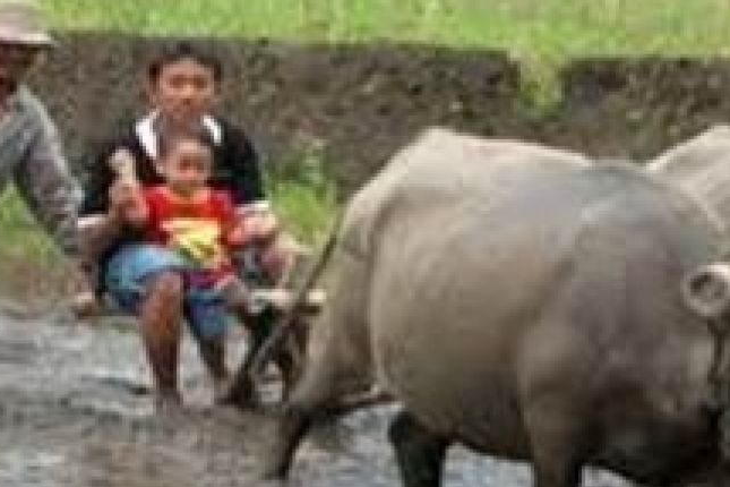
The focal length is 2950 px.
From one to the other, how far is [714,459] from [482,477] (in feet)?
6.63

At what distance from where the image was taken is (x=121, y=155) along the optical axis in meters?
10.4

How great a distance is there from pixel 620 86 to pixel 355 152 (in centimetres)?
152

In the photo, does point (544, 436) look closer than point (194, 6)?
Yes

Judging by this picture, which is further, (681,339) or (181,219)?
(181,219)

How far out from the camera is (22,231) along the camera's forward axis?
49.9ft

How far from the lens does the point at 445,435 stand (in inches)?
341

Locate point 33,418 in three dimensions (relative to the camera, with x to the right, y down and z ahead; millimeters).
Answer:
(-1178, 621, 10512)

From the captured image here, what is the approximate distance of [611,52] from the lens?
1662 cm

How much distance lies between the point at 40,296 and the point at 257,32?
4.59m

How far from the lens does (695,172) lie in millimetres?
10038

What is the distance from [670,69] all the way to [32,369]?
5.39 m

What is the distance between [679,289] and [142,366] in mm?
4567

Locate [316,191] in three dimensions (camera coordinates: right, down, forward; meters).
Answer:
(-0.26, -0.28, 15.98)

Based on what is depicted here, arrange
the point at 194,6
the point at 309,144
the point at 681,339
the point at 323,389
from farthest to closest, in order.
1. the point at 194,6
2. the point at 309,144
3. the point at 323,389
4. the point at 681,339

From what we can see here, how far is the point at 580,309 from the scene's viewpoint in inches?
312

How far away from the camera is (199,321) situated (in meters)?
10.7

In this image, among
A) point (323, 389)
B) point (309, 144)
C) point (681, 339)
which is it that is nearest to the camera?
point (681, 339)

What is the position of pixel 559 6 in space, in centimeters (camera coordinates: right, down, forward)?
(129, -157, 1958)

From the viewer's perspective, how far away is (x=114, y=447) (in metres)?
9.98

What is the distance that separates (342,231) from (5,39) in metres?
1.35

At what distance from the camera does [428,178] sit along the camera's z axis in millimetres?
8864
